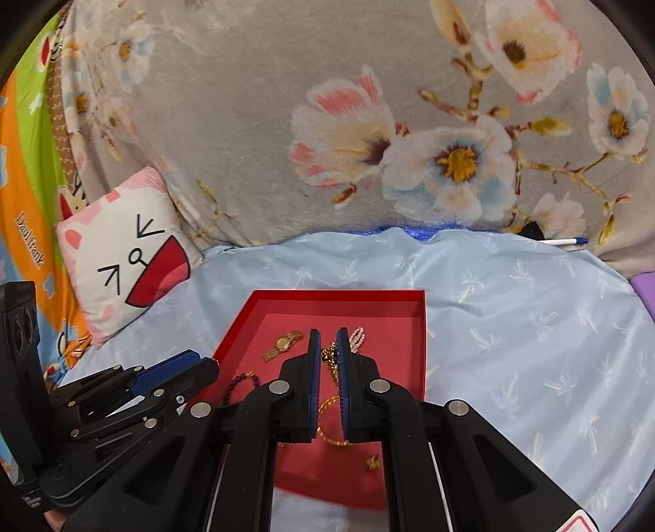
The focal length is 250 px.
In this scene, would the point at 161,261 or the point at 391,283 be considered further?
the point at 161,261

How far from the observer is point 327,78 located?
263 mm

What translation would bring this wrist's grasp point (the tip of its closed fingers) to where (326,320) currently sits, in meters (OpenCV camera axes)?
(-0.004, 0.026, 0.218)

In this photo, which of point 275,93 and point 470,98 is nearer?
point 470,98

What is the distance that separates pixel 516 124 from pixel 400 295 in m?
0.291

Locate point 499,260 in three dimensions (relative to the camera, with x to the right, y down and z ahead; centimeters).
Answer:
(25.1, -2.2, 31.4)

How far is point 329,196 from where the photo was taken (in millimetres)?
427

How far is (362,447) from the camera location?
0.204 meters

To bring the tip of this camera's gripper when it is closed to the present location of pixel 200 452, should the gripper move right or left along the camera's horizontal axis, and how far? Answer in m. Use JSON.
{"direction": "left", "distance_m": 0.034}

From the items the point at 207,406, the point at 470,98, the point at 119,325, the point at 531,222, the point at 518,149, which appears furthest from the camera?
the point at 119,325

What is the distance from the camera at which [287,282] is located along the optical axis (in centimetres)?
42.0

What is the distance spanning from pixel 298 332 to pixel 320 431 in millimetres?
143

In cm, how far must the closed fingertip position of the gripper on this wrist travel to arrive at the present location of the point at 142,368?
13.3

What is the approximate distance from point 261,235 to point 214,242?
163 millimetres

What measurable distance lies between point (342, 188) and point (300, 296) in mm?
195

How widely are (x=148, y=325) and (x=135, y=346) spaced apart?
6.0 centimetres

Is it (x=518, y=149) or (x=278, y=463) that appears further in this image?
(x=518, y=149)

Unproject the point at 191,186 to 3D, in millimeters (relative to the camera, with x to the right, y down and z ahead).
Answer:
(-303, -197, 477)

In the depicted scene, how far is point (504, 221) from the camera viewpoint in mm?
356

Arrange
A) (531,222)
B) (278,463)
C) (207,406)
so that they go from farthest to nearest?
1. (531,222)
2. (278,463)
3. (207,406)

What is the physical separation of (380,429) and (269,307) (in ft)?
1.085

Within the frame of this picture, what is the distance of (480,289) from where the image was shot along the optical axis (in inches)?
11.58

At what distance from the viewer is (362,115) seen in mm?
297

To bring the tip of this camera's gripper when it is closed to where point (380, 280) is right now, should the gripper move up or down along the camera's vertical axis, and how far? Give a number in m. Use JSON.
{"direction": "up", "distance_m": 0.029}

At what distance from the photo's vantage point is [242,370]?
0.310m

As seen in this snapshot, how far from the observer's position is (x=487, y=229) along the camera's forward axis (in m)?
0.381

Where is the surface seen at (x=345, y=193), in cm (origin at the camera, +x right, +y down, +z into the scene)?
(2.7, -13.9, 41.4)
